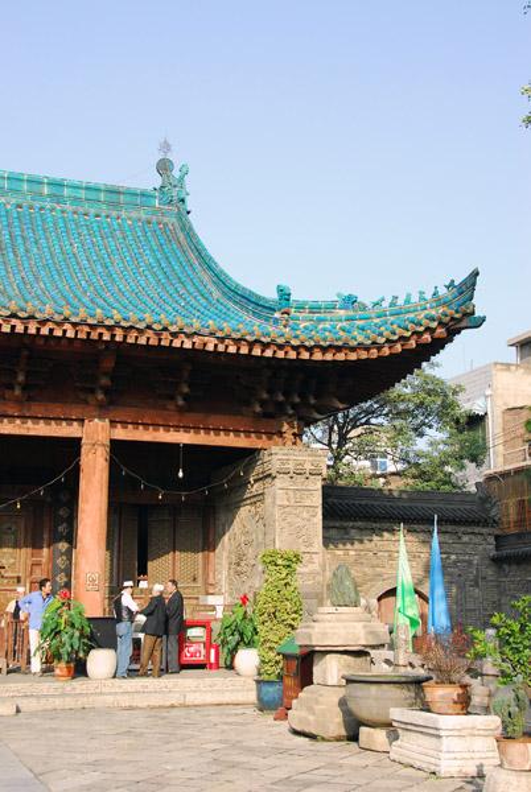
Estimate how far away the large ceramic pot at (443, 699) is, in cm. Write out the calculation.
Opposite edges: (424, 698), (471, 698)
Physical size ≈ 37.9 cm
Apparent size = 471 - 424 = 47 px
Focal length ≈ 910 px
Depth = focal length * physical size / apparent size = 910 * 37.9 / 47 = 733.8 cm
